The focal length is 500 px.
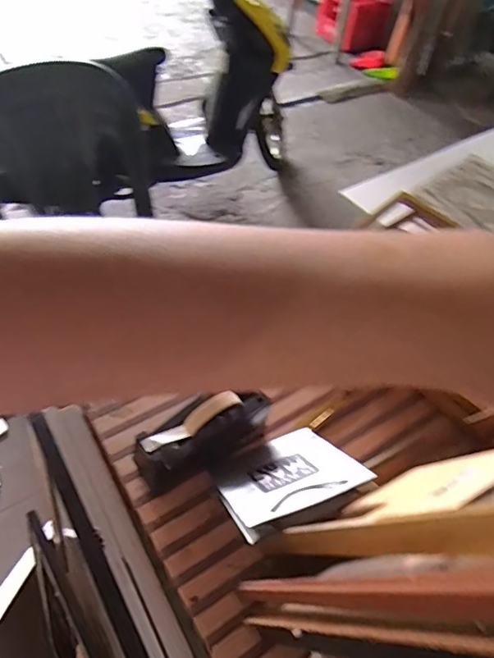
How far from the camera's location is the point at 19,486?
4.810 feet

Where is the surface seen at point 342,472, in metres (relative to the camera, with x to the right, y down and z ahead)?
(0.123, 0.185, 0.642)

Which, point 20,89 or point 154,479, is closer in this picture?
point 154,479

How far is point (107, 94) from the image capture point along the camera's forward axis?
4.372 feet

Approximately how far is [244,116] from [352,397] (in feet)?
5.80

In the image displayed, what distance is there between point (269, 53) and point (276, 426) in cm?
177.8

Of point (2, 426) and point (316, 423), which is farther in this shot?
point (2, 426)

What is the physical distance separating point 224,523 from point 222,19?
2.01 meters

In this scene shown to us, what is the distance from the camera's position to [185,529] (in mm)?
708

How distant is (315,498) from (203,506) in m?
0.20

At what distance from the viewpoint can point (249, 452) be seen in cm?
77.7

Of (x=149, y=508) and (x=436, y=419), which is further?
(x=436, y=419)

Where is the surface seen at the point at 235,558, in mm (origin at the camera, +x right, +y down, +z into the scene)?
(-15, 314, 683)

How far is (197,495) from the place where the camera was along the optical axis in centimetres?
73.7

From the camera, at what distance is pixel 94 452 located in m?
0.82

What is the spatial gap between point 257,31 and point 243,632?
204.8 centimetres

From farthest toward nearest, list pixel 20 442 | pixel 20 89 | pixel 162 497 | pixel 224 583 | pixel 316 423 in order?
pixel 20 442 > pixel 20 89 > pixel 316 423 > pixel 162 497 > pixel 224 583

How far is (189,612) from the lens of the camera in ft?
2.12

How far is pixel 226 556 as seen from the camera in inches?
27.03

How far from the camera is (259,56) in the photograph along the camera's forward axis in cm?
202.3

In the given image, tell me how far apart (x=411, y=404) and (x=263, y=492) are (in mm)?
348

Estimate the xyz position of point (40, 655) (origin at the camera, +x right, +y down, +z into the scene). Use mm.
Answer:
(-488, 773, 1181)

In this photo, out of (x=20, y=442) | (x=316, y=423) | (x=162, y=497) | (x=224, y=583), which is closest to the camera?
(x=224, y=583)
